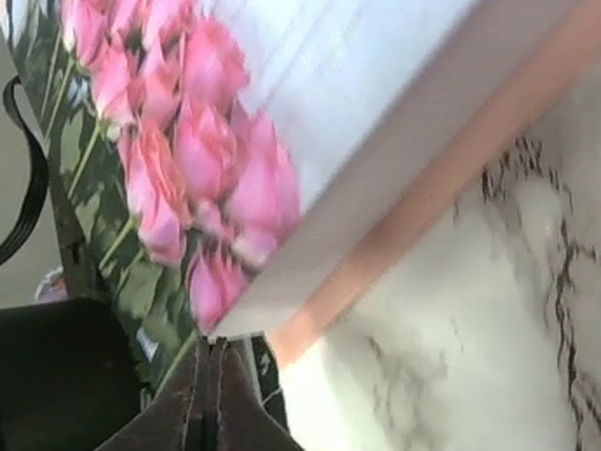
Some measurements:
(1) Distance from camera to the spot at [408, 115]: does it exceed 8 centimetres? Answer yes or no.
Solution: Yes
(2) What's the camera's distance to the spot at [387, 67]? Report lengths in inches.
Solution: 4.4 inches
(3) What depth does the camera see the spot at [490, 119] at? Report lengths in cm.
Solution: 14.5 centimetres
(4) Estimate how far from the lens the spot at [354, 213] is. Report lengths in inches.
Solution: 5.7 inches
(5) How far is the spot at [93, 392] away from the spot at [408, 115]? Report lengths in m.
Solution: 0.154 metres
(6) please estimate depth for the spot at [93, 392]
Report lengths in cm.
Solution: 22.1 centimetres
